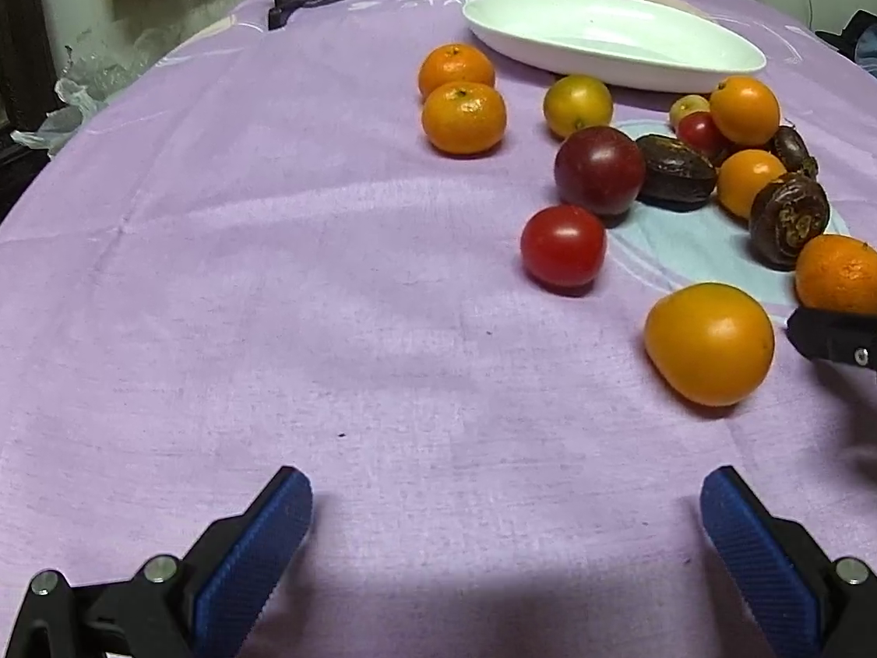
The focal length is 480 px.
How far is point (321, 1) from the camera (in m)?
0.491
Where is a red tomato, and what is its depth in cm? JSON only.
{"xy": [562, 240], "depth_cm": 15.8}
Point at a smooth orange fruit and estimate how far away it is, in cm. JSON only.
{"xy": [463, 117], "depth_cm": 21.4}
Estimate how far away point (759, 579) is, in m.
0.075
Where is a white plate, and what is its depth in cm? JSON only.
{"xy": [618, 40], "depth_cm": 37.5}
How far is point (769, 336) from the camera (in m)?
0.127
